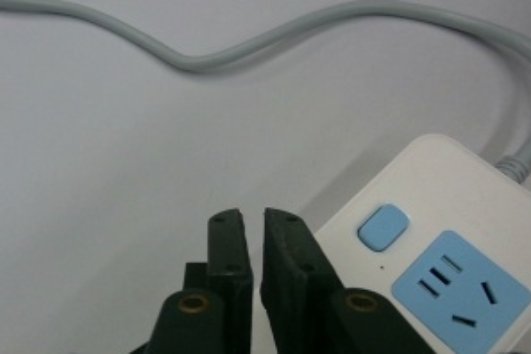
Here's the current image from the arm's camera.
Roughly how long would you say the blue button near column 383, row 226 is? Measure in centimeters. I make the blue button near column 383, row 226 about 2 cm.
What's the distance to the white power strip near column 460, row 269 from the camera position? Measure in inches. Depth: 5 in.
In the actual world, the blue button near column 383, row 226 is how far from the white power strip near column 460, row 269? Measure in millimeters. Straight line: 29 mm.
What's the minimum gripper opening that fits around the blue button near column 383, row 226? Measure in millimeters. Roughly 12 mm.
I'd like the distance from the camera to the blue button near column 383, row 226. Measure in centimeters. Depth: 14 cm.
